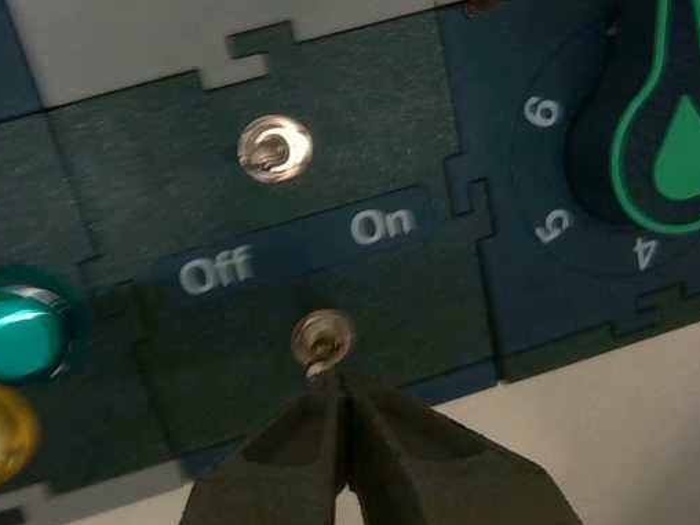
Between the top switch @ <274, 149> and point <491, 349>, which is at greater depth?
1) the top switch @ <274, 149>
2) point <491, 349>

2

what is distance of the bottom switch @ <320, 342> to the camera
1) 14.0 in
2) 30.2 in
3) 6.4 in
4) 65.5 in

3

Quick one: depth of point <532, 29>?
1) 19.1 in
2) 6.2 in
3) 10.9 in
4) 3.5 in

2

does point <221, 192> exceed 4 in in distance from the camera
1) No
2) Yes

2

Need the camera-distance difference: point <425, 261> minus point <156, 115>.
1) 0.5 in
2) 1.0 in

2

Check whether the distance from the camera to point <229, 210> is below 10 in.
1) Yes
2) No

1

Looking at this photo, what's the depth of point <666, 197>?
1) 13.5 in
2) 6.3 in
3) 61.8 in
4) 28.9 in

2

